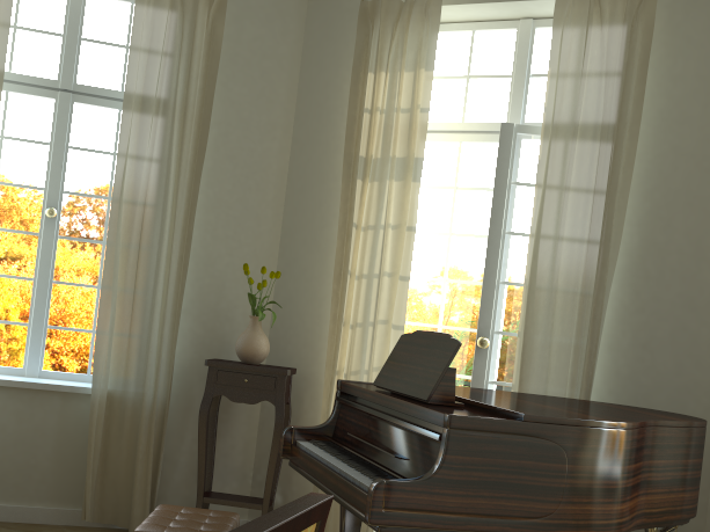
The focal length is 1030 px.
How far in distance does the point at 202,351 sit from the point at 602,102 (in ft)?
9.39

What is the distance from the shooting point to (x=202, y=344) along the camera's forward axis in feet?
21.3

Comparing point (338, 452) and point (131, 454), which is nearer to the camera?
point (338, 452)

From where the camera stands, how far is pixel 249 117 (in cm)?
663

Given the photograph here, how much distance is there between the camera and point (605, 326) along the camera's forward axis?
18.3ft

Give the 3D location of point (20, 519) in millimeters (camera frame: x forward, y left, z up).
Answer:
(6156, 2034, -1540)

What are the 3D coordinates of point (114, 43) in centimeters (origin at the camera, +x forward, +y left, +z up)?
(671, 156, 144)

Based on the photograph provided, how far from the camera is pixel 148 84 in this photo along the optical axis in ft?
20.6

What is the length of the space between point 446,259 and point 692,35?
191 cm

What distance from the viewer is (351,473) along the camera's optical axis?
157 inches

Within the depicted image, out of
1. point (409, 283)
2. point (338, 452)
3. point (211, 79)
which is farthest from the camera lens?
point (211, 79)

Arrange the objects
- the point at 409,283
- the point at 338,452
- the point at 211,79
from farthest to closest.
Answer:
the point at 211,79, the point at 409,283, the point at 338,452

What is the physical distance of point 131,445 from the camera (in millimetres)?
6215

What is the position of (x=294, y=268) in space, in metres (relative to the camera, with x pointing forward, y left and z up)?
(6.59, 0.39, -0.02)

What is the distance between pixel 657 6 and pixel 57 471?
4407 mm

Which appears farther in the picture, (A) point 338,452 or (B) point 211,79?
(B) point 211,79

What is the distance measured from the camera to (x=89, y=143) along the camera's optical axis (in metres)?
6.66

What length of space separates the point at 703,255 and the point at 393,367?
6.33 feet

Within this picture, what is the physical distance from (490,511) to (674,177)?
263cm

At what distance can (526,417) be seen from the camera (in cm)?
362

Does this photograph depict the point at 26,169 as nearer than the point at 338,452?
No

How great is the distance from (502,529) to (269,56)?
3.98 meters

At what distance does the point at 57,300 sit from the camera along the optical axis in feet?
21.6
